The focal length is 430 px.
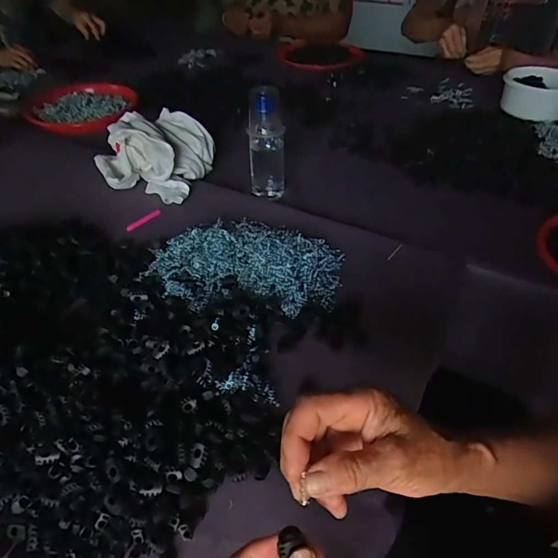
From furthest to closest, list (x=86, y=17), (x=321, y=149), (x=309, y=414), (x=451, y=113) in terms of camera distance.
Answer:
(x=86, y=17), (x=451, y=113), (x=321, y=149), (x=309, y=414)

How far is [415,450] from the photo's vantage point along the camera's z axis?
10.06 inches

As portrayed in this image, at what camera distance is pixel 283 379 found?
0.490 meters

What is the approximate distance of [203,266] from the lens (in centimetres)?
60.3

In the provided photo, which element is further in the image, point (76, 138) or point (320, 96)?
point (320, 96)

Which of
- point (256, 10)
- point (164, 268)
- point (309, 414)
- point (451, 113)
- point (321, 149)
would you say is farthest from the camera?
point (256, 10)

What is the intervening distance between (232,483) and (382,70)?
45.77 inches

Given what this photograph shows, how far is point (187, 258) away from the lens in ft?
2.001

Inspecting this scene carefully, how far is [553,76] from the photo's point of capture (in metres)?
1.027

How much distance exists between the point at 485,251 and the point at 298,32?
1240 millimetres

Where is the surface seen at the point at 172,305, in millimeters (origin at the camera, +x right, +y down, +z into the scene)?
(-130, 33, 533)

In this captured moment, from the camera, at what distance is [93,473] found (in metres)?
0.372

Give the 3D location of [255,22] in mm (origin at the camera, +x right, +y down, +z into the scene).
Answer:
(-84, -927, 1570)

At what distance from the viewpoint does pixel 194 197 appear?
757 mm

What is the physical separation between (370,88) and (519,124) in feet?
1.291

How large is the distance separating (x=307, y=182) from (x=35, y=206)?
49.2 centimetres

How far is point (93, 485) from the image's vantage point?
36.9cm

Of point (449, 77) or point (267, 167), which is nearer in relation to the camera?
point (267, 167)

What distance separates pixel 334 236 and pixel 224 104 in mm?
616

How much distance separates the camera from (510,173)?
2.695ft

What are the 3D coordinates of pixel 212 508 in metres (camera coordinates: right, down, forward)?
(-0.059, 0.204, 0.387)

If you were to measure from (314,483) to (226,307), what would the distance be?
0.950 feet

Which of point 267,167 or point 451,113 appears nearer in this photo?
point 267,167
